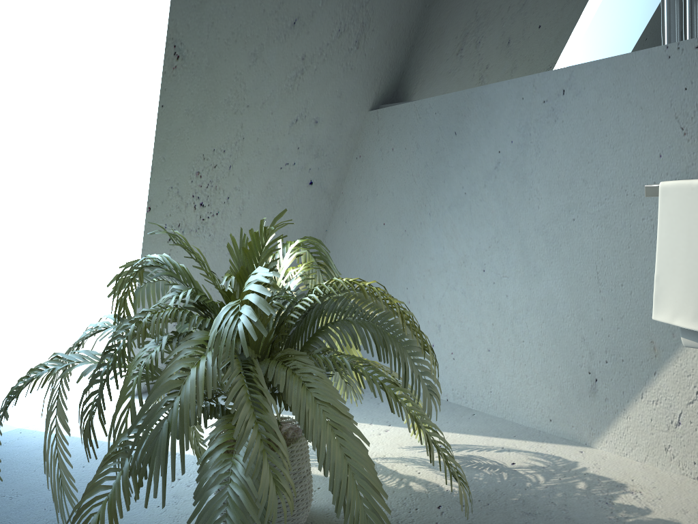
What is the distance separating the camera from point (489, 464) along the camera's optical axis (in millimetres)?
1949

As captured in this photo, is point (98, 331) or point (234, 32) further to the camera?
point (234, 32)

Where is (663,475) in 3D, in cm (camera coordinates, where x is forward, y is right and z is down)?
(179, 93, 63)

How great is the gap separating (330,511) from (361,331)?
579 mm

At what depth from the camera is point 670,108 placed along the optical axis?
1638 mm

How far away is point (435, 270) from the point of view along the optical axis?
2.44 metres

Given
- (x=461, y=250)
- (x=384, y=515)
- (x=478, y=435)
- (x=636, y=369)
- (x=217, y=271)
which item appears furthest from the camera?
(x=217, y=271)

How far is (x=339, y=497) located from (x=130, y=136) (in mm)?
1624

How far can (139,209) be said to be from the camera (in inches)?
92.4

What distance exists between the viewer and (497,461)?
196cm

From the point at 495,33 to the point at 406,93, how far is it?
19.6 inches

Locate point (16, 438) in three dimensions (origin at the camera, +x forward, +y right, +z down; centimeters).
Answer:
(255, -140, 74)

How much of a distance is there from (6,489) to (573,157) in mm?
2201

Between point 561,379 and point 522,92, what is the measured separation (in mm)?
969

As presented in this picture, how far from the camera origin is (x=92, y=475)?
2137 millimetres

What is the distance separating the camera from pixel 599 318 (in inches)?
75.0

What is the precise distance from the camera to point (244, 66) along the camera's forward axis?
2122 mm

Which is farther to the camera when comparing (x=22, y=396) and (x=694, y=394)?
(x=22, y=396)

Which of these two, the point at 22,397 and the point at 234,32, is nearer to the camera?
the point at 234,32

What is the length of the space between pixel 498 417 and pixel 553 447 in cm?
31

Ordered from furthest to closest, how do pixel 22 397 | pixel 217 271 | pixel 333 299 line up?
pixel 22 397 > pixel 217 271 > pixel 333 299

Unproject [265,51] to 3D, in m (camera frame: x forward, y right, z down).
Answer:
(2.13, -0.29, -0.74)

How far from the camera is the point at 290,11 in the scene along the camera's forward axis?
6.83ft
